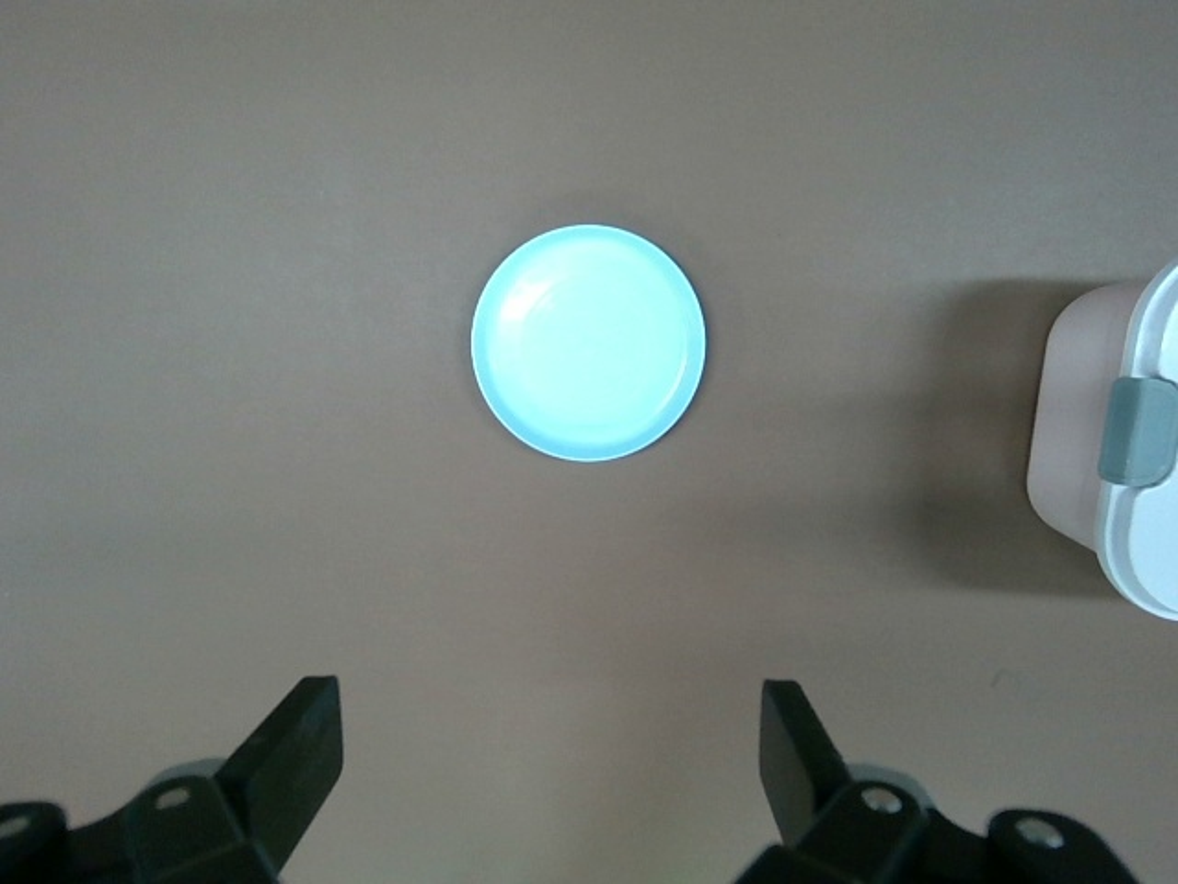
Does the light blue plate at (591, 343) have a width larger than 40 cm? Write 1 for yes and 0 for no.
Answer:
0
What's the distance to the light blue plate at (591, 343) from the camera position, in cm?
Answer:
About 57.6 cm
How distant is the white lidded box at (1121, 444) from the light blue plate at (591, 343), in cm?
Answer:
About 36.3 cm
What's the z-distance of the white lidded box at (1121, 444) from the camera, in cm?
Answer:
About 42.6 cm
